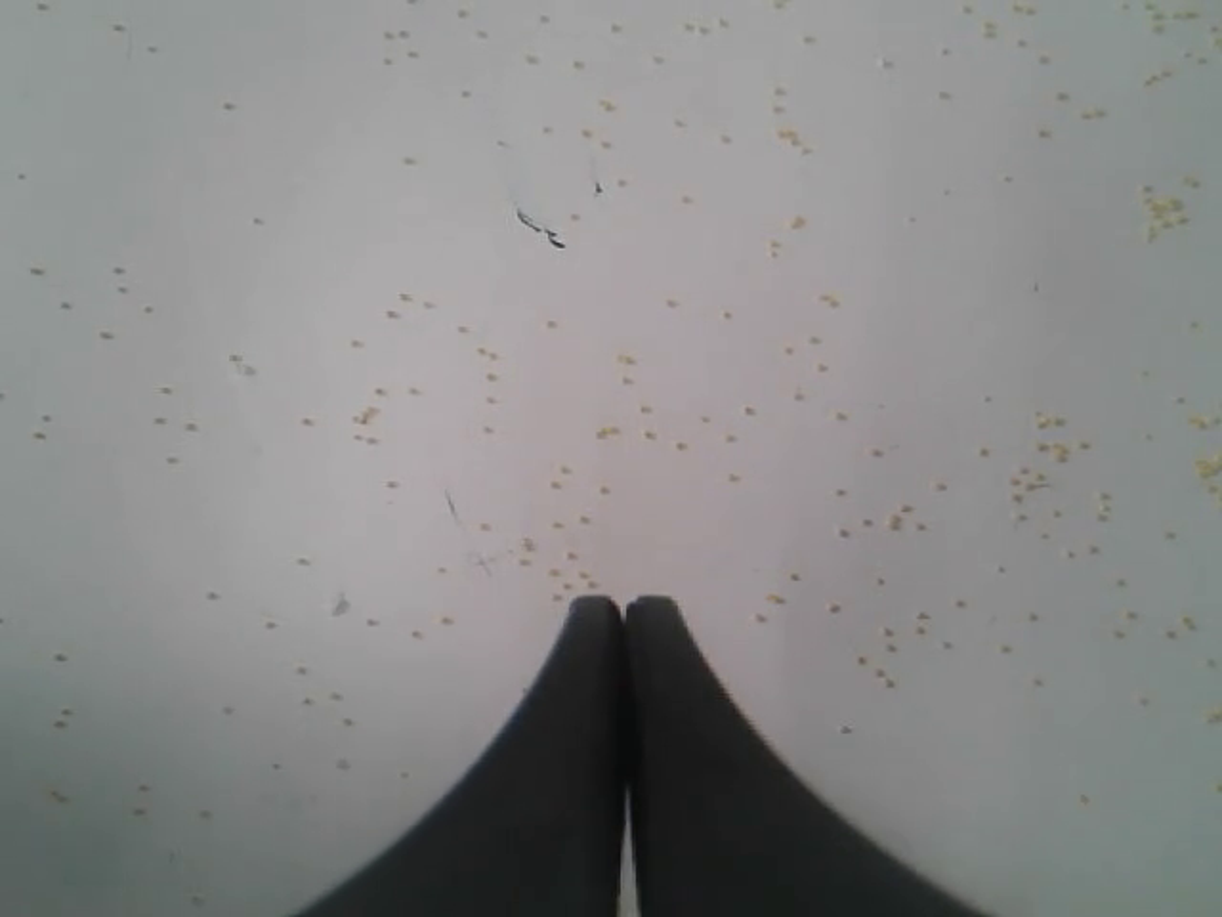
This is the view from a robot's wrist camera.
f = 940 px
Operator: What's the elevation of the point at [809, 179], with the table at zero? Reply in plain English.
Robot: The point at [809, 179] is 0.0 centimetres above the table.
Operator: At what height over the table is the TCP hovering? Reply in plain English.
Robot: The fingertips are 10.3 centimetres off the table.
